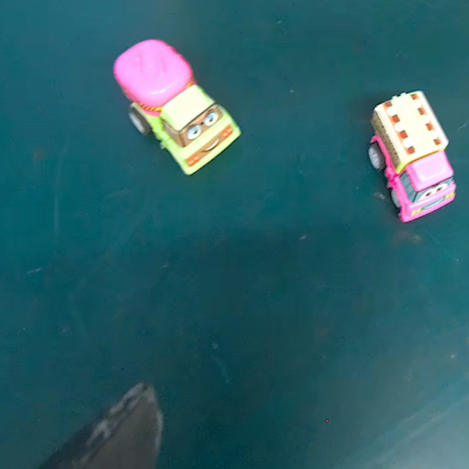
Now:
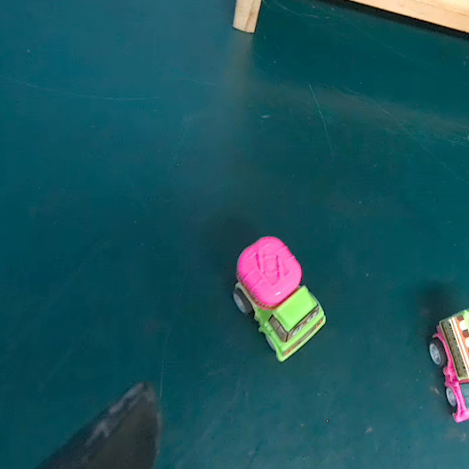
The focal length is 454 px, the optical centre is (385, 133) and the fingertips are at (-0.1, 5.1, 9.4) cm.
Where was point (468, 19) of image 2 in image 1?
out of view
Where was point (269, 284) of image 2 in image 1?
[148, 81]
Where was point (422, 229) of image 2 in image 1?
[356, 43]
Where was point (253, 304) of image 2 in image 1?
[144, 115]
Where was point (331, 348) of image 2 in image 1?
[252, 162]
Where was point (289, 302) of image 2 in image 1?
[177, 100]
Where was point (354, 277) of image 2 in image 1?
[275, 94]
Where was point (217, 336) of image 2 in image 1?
[119, 161]
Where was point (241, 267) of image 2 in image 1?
[117, 70]
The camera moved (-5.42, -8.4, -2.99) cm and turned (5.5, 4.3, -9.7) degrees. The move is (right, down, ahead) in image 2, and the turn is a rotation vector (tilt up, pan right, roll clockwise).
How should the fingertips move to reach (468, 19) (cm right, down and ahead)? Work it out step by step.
In image 1: out of view, so can't triangulate
Depth by eye ≈ 30.3 cm
Right of the camera ≈ 5.6 cm
Down from the camera ≈ -7.1 cm
From the fingertips = (right, down, depth) - fingertips = (5.6, -7.1, 30.3) - (-0.1, 5.1, 9.4) = (5.7, -12.2, 20.9) cm
Would the fingertips close on that exact spot? no
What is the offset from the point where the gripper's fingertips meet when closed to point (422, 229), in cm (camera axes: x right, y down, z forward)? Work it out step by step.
In image 1: (356, 43)
Lens distortion: small, but non-square pixels can throw off triangulation
Depth by eye ≈ 29.2 cm
Right of the camera ≈ 2.4 cm
Down from the camera ≈ 5.7 cm
From the fingertips = (right, down, depth) - fingertips = (2.4, 5.7, 29.2) - (-0.1, 5.1, 9.4) = (2.5, 0.6, 19.8) cm
Would the fingertips close on that exact spot? no
